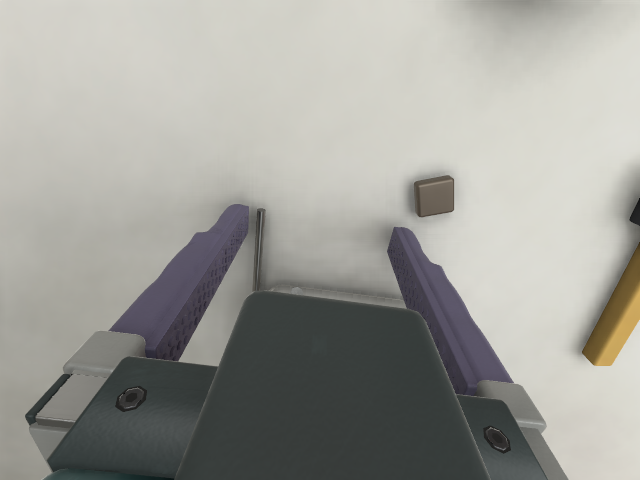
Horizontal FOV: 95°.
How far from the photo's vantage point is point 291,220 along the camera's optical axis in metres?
0.176

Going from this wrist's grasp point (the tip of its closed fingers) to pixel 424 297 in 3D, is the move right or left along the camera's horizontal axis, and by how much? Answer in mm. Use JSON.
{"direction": "right", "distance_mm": 40}

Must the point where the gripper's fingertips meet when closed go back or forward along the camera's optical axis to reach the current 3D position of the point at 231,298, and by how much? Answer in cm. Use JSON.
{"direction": "forward", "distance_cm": 3.6}

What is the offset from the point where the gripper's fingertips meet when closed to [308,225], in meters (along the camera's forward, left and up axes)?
(0.008, 0.007, 0.003)

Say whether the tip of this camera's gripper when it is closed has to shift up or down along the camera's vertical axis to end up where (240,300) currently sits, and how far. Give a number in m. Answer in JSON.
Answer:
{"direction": "down", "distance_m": 0.048}

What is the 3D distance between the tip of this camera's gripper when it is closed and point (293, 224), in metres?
0.018

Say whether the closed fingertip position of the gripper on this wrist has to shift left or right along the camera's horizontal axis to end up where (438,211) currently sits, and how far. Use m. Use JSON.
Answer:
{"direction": "right", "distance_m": 0.065}

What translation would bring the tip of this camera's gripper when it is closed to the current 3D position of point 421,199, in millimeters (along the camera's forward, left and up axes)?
(-9, -55, 16)

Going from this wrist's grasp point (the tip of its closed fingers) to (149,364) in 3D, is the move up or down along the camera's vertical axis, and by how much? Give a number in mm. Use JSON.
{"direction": "down", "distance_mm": 31}

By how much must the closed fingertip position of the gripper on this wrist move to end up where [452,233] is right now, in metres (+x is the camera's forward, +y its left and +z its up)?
(0.009, -0.079, -0.002)

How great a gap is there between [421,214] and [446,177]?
0.023m

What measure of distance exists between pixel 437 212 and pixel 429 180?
1.8 centimetres

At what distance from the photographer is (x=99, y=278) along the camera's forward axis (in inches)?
7.83

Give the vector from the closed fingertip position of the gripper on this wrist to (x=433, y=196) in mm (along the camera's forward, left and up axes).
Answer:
(-10, -61, 17)

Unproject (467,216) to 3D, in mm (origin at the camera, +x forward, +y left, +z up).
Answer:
(172, -86, 14)

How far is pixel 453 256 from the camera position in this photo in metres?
0.185

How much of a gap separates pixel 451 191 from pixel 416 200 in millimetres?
18

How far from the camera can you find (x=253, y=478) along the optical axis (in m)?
0.027

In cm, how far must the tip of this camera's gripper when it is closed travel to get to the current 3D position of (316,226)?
0.9

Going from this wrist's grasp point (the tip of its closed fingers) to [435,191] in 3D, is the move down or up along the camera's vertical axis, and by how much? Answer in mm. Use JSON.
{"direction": "up", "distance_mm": 20}
